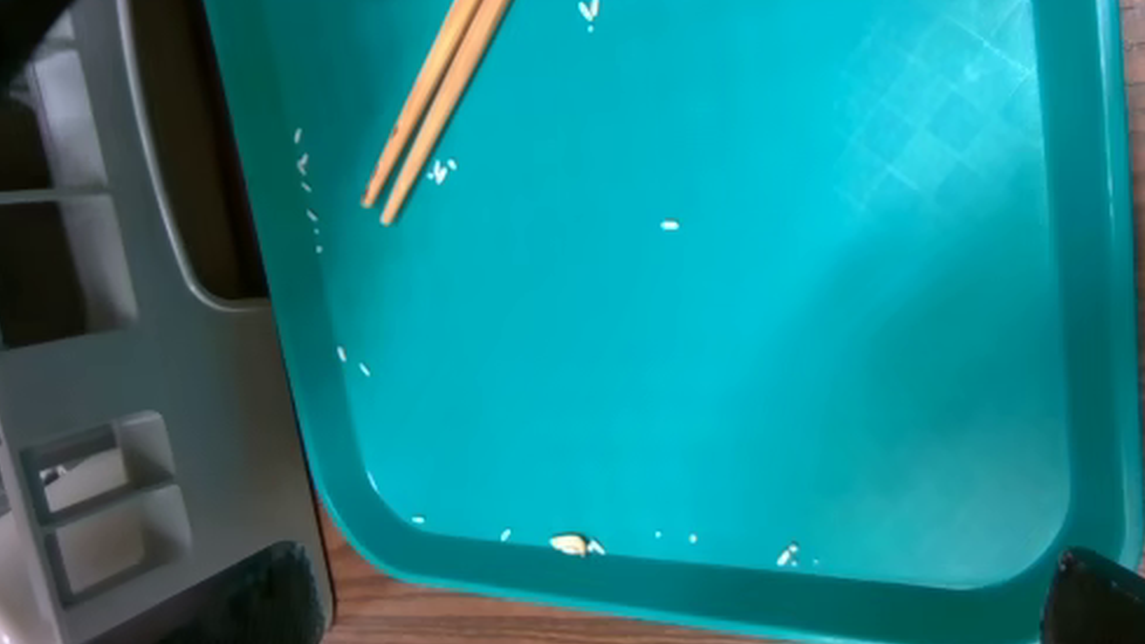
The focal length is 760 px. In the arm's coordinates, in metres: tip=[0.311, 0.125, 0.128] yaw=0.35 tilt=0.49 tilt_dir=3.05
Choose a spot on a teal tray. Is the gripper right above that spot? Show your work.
Teal tray: at (820, 371)
Going straight down, the gripper lands at: (886, 337)
Offset right in the picture: about -0.018 m
Offset up in the picture: about -0.012 m
Picture right, in the arm's axes = (cos(yaw), sin(yaw)) = (cos(0.35), sin(0.35)) = (0.939, 0.343)
Picture up, in the arm's axes = (-sin(yaw), cos(yaw)) = (-0.343, 0.939)
Move = offset right * picture right + offset up * picture up = -0.018 * (0.939, 0.343) + (-0.012) * (-0.343, 0.939) = (-0.013, -0.017) m
New position = tip + move = (0.311, 0.125) + (-0.013, -0.017) = (0.298, 0.108) m
Distance to move = sqrt((-0.013)^2 + (-0.017)^2) = 0.021 m
Lined up (within 0.02 m)? 0.021 >= 0.02, so no
